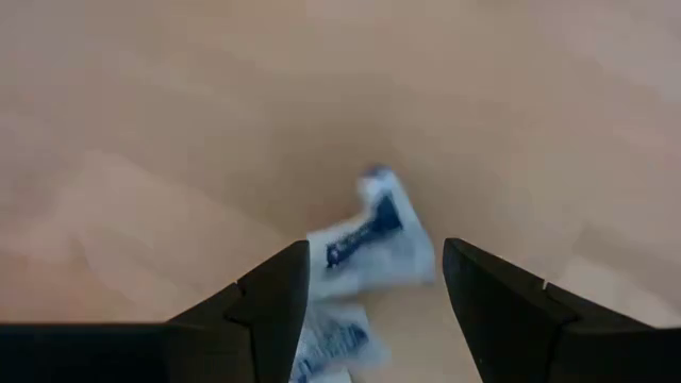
Input: From where this photo was taken, how far away is the crumpled white packet at (x=372, y=239)? Use a full sentence.
Output: As far as I can tell, the crumpled white packet at (x=372, y=239) is 116 millimeters from the camera.
